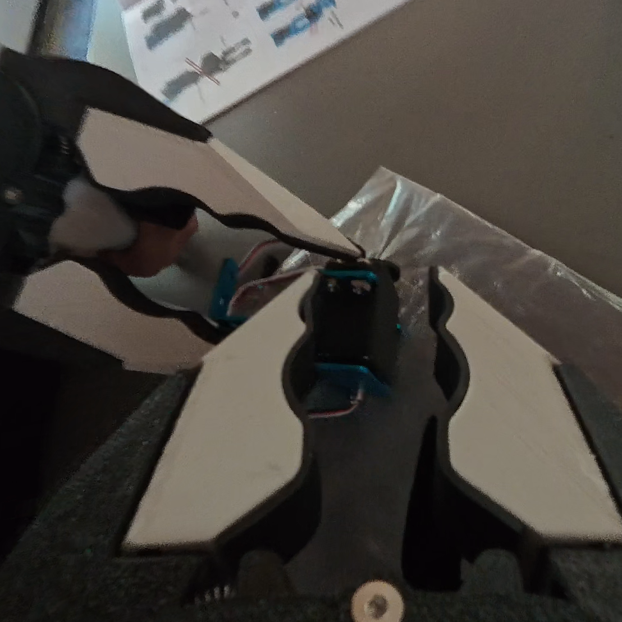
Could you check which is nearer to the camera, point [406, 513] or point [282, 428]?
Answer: point [282, 428]
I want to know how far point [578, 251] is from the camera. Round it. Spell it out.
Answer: seven inches
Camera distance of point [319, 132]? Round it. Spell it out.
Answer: eleven inches
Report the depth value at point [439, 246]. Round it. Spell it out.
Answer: eight inches
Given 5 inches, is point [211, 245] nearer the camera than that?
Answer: no
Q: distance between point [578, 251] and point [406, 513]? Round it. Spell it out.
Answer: five inches
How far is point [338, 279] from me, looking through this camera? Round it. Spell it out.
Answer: six inches
